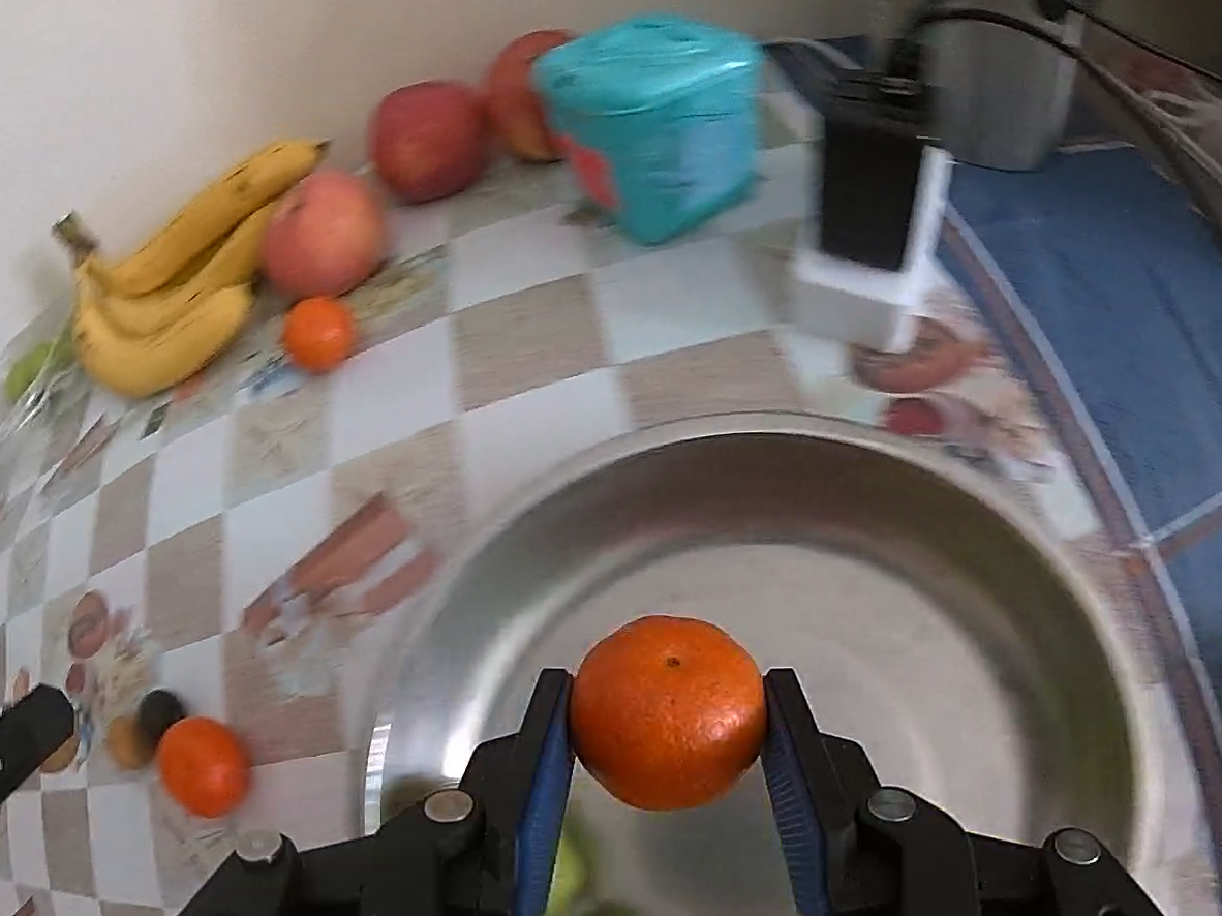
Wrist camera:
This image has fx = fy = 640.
the big mandarin @ (666, 698) depth from viewpoint	3.8 inches.
width (the big mandarin @ (666, 698))	1.3 inches.
